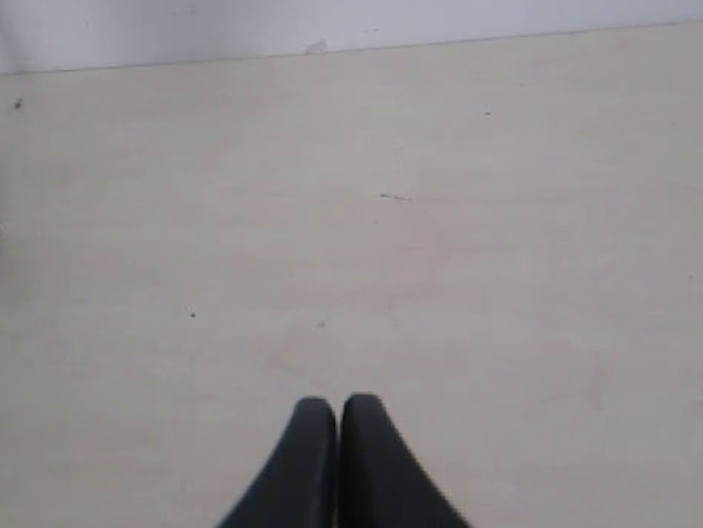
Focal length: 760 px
The bare tabletop at column 470, row 216 or the point at column 342, row 20, farther from camera? Reply in plain English.
Of the bare tabletop at column 470, row 216 and the point at column 342, row 20, the more remote from the camera is the point at column 342, row 20.
is the point at column 446, row 166 closer than 1 meter to the camera
Return a boolean.
true
the point at column 554, row 193 further than 1.1 meters from cam
Return a boolean.
false
